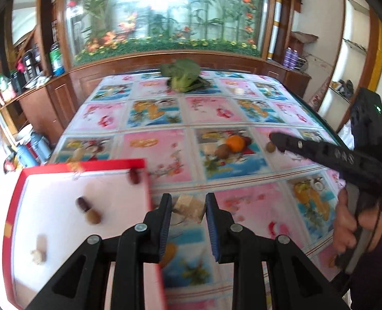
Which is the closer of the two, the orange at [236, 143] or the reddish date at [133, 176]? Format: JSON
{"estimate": "reddish date"}
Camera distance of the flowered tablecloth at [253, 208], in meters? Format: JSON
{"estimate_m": 0.208}
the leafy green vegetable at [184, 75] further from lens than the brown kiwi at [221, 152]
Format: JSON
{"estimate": true}
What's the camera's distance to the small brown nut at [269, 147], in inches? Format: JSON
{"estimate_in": 11.1}
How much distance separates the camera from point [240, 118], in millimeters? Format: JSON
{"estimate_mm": 366}
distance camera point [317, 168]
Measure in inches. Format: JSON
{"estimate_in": 10.6}
